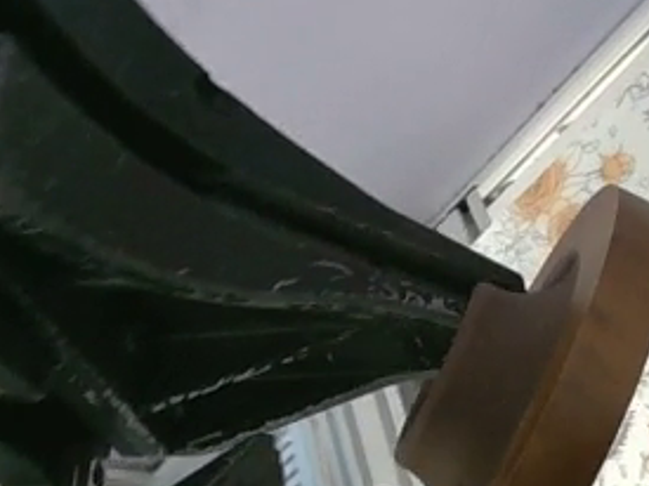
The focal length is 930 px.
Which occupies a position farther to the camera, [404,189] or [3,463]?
[404,189]

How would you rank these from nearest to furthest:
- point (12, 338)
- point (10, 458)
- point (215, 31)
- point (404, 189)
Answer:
point (12, 338) < point (10, 458) < point (215, 31) < point (404, 189)

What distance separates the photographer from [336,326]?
177 millimetres

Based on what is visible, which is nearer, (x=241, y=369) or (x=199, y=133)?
(x=199, y=133)

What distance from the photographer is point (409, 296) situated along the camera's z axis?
174mm

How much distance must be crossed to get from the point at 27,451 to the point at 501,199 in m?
0.404

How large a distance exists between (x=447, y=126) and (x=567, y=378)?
0.456 metres

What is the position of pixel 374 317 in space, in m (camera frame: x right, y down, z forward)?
(0.009, 0.014, 0.174)

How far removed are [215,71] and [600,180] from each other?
21.4 centimetres

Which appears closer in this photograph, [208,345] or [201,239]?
[201,239]

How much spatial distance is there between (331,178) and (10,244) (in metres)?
0.061

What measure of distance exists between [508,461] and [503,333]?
0.101ft

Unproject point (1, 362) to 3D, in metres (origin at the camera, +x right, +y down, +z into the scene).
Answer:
(-0.045, 0.017, 0.139)

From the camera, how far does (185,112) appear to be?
156mm

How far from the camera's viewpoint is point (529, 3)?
0.523m

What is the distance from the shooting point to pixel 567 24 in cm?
53.6

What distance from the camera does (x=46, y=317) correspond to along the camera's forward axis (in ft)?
0.471

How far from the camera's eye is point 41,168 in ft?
0.415

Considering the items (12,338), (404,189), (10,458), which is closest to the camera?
(12,338)

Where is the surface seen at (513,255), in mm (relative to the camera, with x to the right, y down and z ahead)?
(103, 7, 496)

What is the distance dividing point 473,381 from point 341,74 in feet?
1.295

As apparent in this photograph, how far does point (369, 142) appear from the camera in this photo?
58.0cm

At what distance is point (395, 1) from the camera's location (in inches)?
20.05
